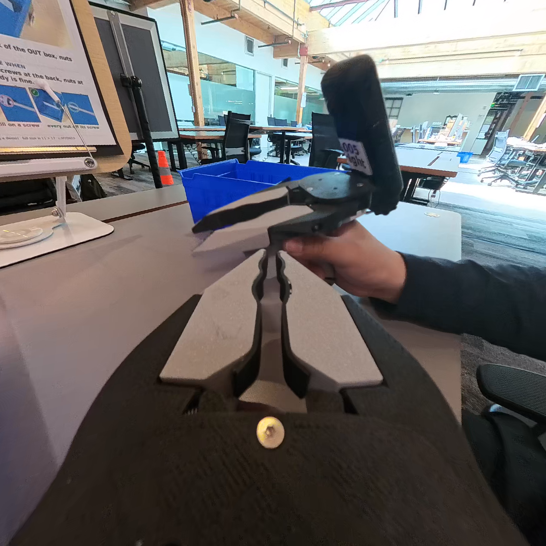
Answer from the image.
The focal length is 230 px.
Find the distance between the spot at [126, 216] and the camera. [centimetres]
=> 48.6 cm.
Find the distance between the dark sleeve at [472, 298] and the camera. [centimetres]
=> 22.1 cm.
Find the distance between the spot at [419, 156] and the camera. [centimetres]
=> 202.9 cm.
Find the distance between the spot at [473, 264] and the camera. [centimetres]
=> 23.5 cm.
